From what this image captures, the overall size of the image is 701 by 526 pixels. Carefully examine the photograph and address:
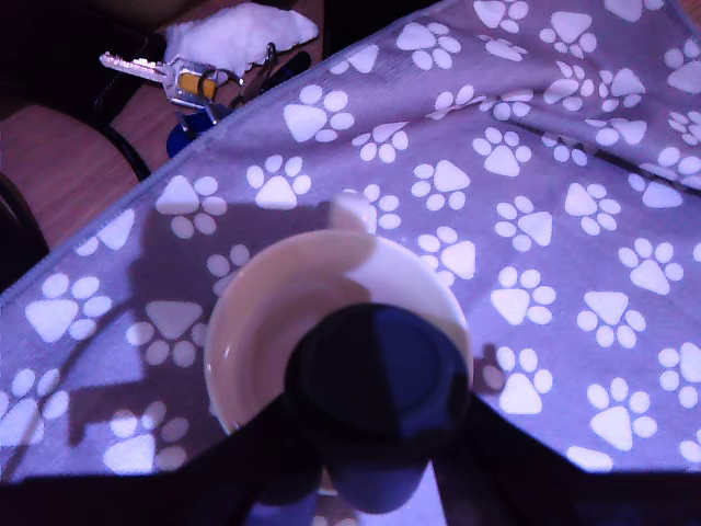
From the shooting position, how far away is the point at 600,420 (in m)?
0.230

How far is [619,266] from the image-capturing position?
26.1cm

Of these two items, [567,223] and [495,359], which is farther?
[567,223]

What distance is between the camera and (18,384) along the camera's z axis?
20.4 centimetres

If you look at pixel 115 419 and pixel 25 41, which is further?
pixel 25 41

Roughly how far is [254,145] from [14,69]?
0.478ft

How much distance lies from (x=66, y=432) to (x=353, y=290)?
0.128 meters

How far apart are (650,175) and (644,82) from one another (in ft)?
0.196

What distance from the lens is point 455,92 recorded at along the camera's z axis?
9.99 inches

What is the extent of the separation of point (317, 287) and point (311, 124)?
0.295ft

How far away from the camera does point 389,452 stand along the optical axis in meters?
0.087

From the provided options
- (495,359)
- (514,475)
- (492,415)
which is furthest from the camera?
(495,359)

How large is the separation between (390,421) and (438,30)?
229mm

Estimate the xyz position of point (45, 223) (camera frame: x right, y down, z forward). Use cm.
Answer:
(-15.1, -2.2, 24.3)

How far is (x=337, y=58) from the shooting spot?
0.245 metres

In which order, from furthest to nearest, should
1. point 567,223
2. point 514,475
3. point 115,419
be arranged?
point 567,223 > point 115,419 > point 514,475

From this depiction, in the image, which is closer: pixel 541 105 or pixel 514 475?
pixel 514 475

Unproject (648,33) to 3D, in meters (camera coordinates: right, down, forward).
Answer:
(0.170, -0.135, 0.285)

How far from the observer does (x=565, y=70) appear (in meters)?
0.274

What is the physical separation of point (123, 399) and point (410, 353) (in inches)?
6.27

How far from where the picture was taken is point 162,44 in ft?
0.909

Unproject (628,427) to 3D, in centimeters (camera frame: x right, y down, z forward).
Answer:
(12.7, 7.4, 23.0)

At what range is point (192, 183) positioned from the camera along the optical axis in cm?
23.7
